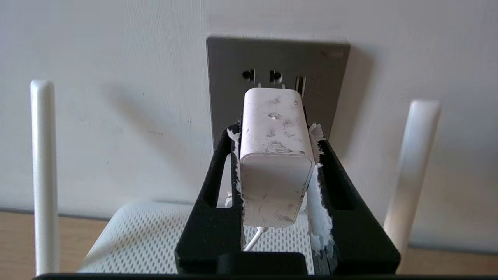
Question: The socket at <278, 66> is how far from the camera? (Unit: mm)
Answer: 172 mm

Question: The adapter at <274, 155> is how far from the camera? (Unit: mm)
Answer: 96 mm

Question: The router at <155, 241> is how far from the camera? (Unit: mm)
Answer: 222 mm

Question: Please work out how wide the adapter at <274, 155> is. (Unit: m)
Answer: 0.03 m

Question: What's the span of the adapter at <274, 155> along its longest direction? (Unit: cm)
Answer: 7 cm

